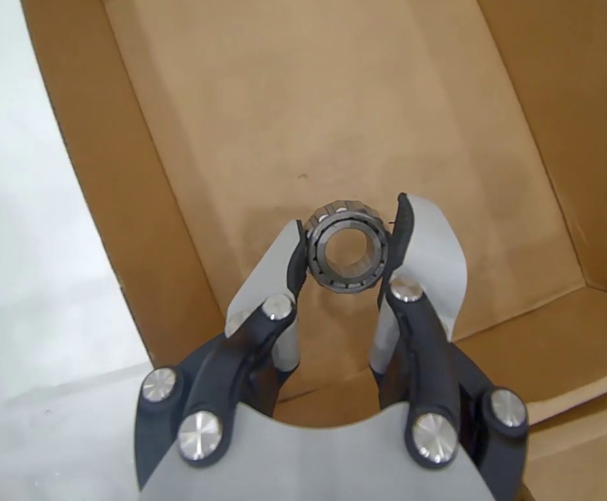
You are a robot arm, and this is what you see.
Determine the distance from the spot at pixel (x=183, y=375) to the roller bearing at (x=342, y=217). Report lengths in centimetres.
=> 7.1
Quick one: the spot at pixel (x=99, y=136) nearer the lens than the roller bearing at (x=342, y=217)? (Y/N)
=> N
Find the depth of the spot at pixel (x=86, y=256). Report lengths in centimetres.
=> 20.7
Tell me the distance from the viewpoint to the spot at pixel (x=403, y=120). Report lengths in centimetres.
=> 16.1
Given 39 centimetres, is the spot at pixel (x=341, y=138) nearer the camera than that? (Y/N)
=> Y
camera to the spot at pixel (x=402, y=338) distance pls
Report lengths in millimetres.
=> 81
